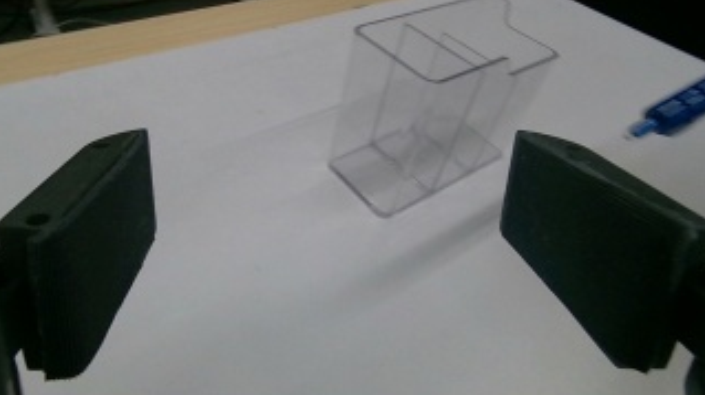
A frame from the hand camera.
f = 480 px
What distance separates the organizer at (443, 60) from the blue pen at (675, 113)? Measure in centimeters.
About 16.7 cm apart.
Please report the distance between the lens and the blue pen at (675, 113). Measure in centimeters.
Depth: 17.1 cm.
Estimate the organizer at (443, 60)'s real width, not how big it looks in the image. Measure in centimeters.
Best guess: 16.2 cm.
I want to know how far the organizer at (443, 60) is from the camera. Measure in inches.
Looks like 12.8 in.
